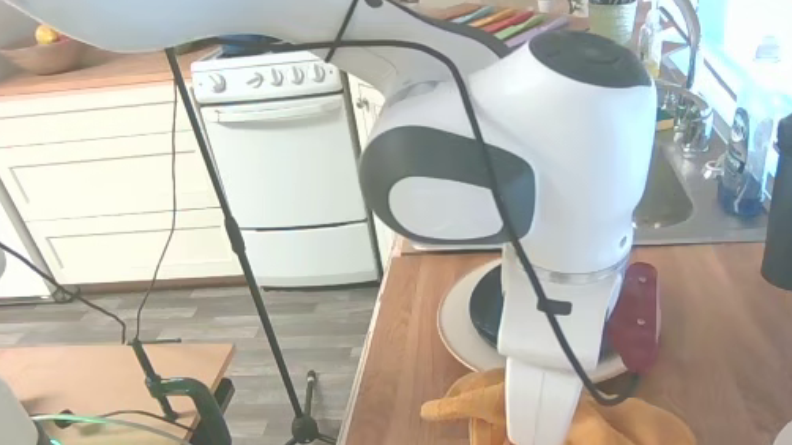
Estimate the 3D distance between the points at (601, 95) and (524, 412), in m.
0.213
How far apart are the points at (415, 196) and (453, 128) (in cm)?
4.6
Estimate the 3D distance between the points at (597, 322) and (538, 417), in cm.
7.7
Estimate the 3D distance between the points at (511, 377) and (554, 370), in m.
0.028
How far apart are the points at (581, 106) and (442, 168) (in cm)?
8.3
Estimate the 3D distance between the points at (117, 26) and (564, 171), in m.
0.257
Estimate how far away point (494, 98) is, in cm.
34.8
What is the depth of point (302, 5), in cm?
41.4
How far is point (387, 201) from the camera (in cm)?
37.3
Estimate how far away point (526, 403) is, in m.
0.407
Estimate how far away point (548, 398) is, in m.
0.400
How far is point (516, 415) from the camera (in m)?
0.415
